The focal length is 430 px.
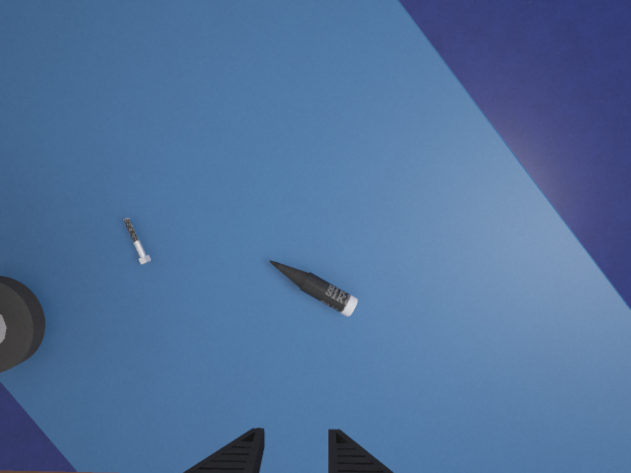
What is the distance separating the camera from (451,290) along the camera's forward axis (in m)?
0.400

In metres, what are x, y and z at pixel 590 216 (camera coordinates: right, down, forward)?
(0.735, -0.054, 1.154)

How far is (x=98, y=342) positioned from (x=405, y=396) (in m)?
0.300

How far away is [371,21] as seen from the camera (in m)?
0.381

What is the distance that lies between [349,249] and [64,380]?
30.5 centimetres

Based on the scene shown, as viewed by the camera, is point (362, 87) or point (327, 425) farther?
point (327, 425)

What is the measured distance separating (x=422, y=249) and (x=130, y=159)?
11.11 inches

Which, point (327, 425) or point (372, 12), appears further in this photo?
point (327, 425)

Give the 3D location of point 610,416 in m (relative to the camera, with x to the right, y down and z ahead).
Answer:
(0.278, 0.169, 0.406)

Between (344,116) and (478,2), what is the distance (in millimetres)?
965

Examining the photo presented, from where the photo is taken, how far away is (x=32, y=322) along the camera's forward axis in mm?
398

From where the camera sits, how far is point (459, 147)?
38.8 cm

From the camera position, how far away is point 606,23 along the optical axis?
1109 mm

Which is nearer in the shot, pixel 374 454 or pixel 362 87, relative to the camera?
pixel 362 87

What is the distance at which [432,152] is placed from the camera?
389 mm

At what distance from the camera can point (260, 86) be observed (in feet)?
1.276

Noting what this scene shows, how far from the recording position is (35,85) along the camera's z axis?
0.396 m

